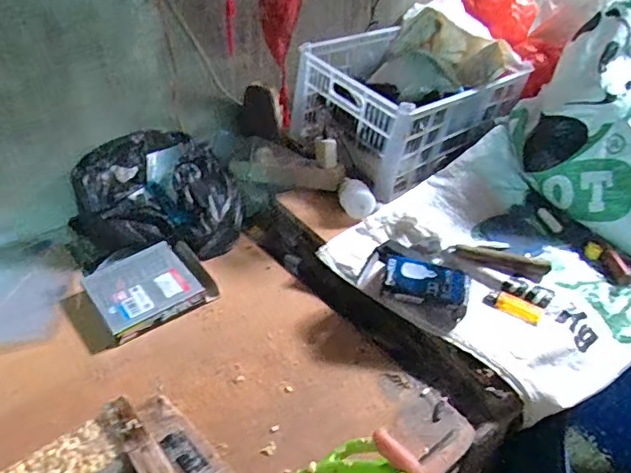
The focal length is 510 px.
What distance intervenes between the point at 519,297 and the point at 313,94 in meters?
0.522

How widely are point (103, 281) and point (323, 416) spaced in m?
0.389

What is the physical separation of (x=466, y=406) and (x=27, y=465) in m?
0.510

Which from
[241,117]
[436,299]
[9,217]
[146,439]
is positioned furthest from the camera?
[241,117]

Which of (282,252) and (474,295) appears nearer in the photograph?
(474,295)

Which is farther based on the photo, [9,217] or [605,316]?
[9,217]

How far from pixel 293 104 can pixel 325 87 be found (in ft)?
0.343

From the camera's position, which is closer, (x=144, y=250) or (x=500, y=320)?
(x=500, y=320)

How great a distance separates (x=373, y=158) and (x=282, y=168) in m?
0.168

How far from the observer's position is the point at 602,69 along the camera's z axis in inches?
32.81

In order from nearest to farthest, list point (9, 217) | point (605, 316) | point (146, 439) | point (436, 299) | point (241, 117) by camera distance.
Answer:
point (146, 439), point (436, 299), point (605, 316), point (9, 217), point (241, 117)

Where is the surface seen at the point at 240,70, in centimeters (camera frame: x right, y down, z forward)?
(-14.1, -31.2, 95.5)

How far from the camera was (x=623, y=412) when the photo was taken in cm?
111.5

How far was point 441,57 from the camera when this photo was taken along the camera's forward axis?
1.007 meters

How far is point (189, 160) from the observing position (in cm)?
90.5

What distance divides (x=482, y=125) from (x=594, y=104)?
0.225 meters

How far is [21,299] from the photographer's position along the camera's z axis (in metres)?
0.766

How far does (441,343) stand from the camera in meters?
0.687

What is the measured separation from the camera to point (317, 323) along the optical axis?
2.400 ft

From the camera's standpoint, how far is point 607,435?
117.3 cm

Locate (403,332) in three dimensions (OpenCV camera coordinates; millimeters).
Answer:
(125, 136, 719)

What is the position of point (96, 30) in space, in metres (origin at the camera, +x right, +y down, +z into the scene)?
(-0.328, -0.309, 0.761)

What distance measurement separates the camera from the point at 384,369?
26.70 inches
